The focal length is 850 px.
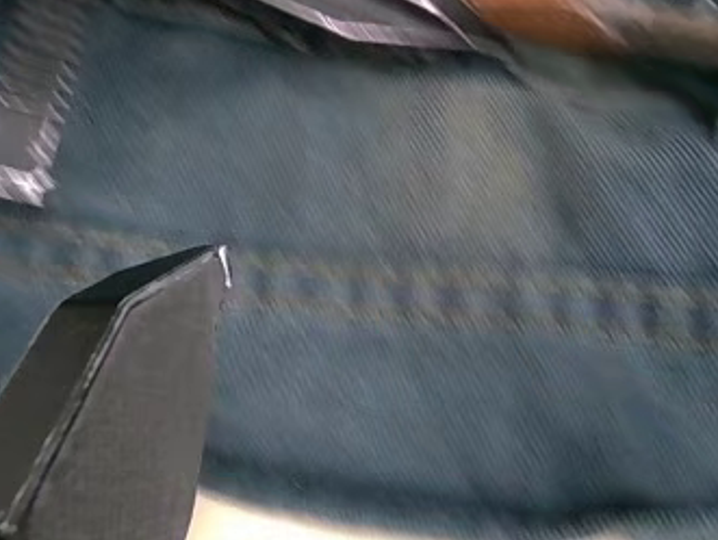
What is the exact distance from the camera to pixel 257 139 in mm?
174

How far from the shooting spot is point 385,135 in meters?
0.171

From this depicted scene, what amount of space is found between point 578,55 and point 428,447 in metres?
0.085

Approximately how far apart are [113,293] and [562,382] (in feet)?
0.319

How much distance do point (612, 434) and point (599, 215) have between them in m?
0.040

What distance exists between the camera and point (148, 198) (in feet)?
0.569

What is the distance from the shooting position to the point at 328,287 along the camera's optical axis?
17.0 centimetres

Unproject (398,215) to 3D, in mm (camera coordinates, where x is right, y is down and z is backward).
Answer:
(8, -11, -168)

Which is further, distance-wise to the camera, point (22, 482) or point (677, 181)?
point (677, 181)

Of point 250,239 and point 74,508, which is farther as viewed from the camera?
point 250,239

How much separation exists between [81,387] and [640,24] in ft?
0.422

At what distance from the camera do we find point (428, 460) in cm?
17.0

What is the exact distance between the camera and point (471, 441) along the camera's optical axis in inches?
6.55

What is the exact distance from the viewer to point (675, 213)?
14.6 centimetres

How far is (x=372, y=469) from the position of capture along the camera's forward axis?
6.74 inches

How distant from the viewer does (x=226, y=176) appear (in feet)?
0.569

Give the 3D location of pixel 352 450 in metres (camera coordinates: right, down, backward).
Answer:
(-0.001, 0.035, -0.171)

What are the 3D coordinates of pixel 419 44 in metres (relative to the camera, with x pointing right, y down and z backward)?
(0.012, -0.044, -0.164)

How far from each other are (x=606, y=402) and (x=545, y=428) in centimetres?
1.3

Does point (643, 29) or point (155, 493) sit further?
point (643, 29)

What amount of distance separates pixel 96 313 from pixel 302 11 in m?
0.090
